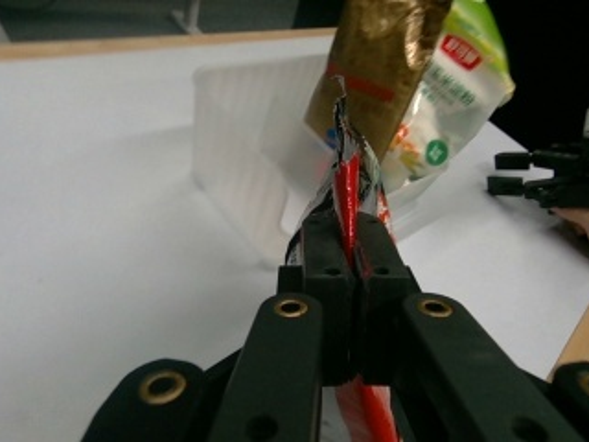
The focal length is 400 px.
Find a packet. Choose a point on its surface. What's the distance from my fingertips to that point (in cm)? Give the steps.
Where the fingertips would meet: pixel (334, 247), depth ≈ 11.4 cm
Packet: pixel (466, 85), depth ≈ 35.3 cm
Forward = object depth − fingertip depth = 35.3 − 11.4 = 23.9 cm
Right of the fingertips ≈ 13.8 cm
Down from the fingertips ≈ -12.8 cm
Distance = √(forward² + right² + down²) = √(23.9² + 13.8² + (-12.8)²) = 30.4 cm
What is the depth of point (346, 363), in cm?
8.3
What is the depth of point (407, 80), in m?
0.31
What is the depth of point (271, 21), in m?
2.21
